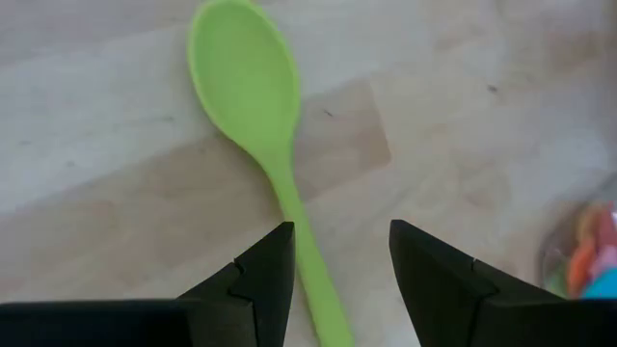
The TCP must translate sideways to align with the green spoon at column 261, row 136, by 3.1 cm left.
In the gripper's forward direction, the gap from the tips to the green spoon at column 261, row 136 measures 3.5 cm.
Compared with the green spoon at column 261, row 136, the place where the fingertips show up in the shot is lower.
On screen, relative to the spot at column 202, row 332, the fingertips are higher.
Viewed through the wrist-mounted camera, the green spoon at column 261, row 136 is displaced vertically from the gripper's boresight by 2.6 cm up.
